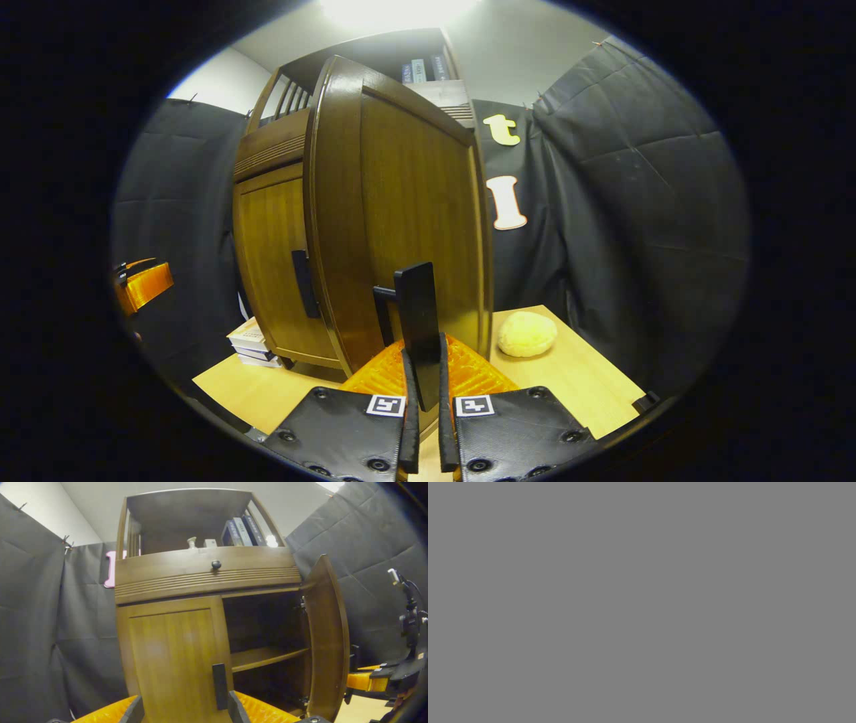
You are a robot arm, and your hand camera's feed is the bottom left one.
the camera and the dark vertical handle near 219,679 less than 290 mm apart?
Yep
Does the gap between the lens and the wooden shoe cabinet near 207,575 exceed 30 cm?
Nope
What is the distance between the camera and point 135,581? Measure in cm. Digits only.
20.0
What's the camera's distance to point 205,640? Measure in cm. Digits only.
20.4
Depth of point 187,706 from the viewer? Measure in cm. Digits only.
18.0
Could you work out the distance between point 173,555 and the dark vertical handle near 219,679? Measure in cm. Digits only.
19.4
